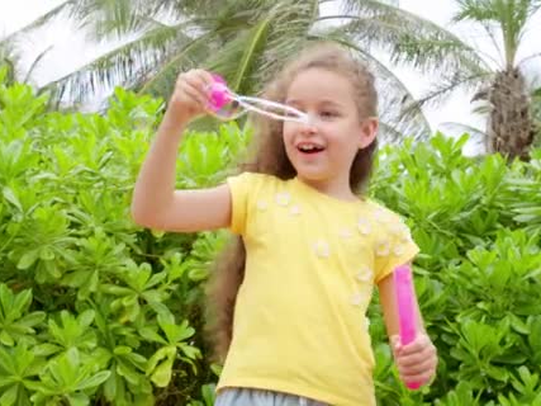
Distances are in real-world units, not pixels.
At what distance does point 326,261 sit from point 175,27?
55.5 ft

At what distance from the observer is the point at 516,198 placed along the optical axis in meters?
3.25

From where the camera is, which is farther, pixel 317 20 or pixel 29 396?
pixel 317 20

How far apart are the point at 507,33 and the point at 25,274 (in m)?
15.2

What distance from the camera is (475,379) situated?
271 cm

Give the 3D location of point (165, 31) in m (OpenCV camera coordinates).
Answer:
(-1.78, -2.90, 18.47)

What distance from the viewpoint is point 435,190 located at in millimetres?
3048

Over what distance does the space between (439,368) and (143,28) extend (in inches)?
660

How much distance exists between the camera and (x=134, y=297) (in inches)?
106

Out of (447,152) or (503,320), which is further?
(447,152)

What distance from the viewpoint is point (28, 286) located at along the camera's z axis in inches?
113

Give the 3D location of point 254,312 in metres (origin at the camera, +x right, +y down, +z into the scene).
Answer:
(-0.03, 0.21, 2.11)

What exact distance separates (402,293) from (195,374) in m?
1.25

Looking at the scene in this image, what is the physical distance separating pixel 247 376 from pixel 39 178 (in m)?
1.06

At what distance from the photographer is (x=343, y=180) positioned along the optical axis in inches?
89.6

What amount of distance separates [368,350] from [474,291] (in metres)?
0.76

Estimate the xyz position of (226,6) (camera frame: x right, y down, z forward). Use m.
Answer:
(-0.76, -3.34, 18.62)

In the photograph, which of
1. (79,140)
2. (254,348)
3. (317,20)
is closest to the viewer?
(254,348)

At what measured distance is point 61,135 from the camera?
3.59 m

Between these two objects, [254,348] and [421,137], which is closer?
[254,348]

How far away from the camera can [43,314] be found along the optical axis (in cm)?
267

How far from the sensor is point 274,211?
2178 mm

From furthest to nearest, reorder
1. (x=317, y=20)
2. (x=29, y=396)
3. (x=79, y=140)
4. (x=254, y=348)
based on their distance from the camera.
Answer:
(x=317, y=20) > (x=79, y=140) > (x=29, y=396) > (x=254, y=348)
